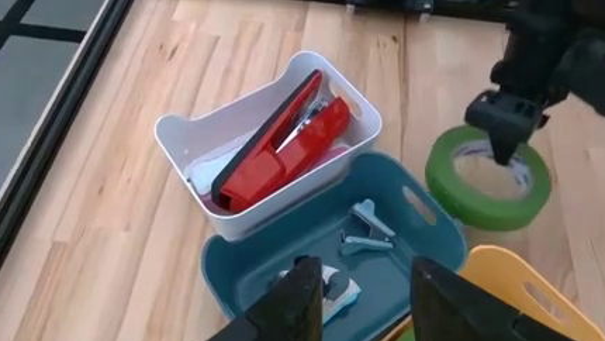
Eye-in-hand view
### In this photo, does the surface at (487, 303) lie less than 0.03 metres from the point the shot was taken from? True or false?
False.

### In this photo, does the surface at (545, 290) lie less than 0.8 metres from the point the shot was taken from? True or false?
True.

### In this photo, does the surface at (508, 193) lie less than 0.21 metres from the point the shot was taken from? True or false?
False.

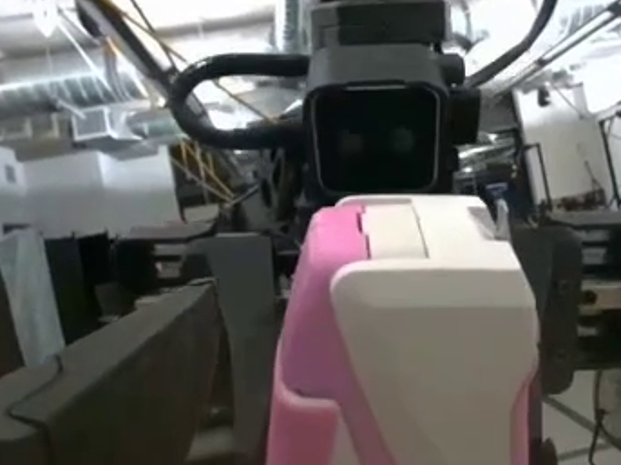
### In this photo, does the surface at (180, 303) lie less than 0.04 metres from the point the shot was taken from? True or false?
False.

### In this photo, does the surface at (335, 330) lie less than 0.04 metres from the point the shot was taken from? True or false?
False.

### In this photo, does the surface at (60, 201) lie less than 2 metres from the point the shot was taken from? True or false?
False.

